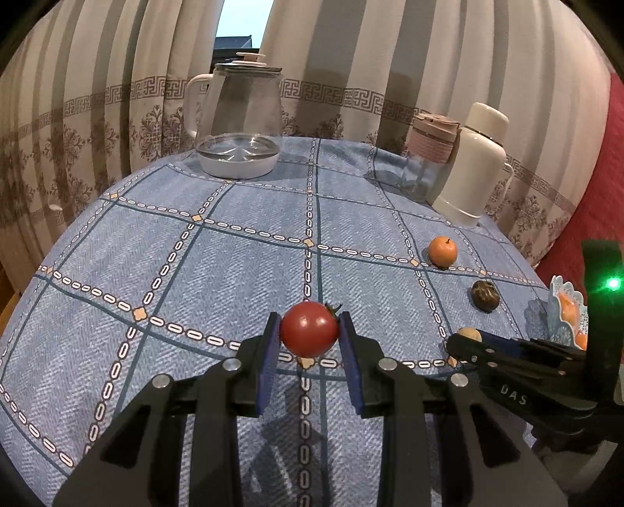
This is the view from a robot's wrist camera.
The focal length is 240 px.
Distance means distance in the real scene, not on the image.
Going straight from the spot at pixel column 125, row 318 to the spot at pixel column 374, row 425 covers 7.5 in.
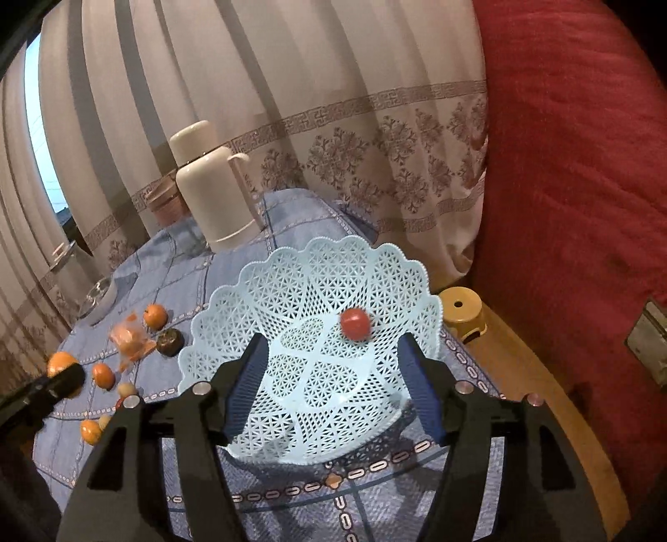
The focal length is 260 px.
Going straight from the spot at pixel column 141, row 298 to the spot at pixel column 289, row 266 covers 14.9 in.
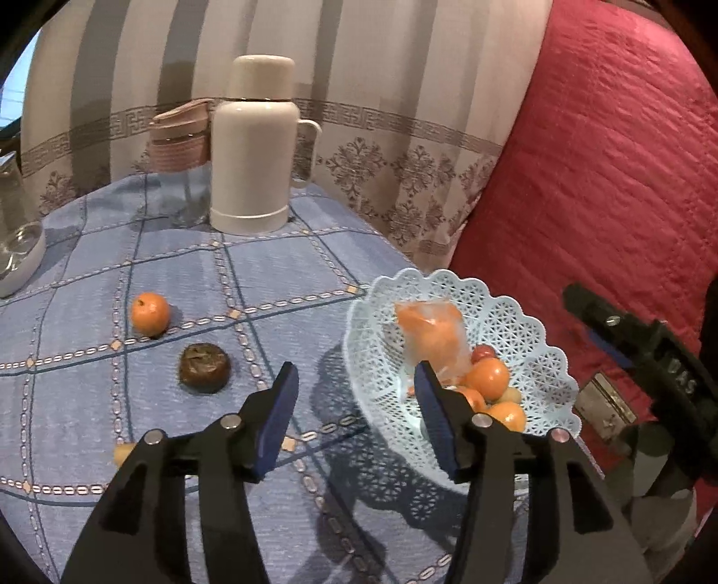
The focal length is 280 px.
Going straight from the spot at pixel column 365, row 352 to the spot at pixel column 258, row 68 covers 13.2 in.
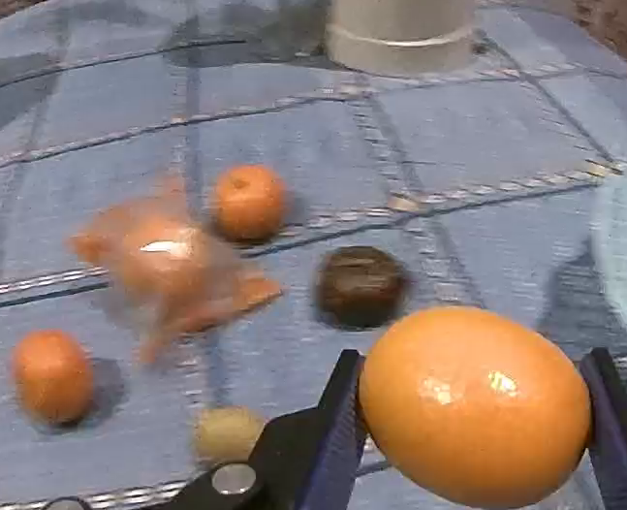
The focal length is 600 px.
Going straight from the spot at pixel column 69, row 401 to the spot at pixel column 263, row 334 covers 3.8 in.
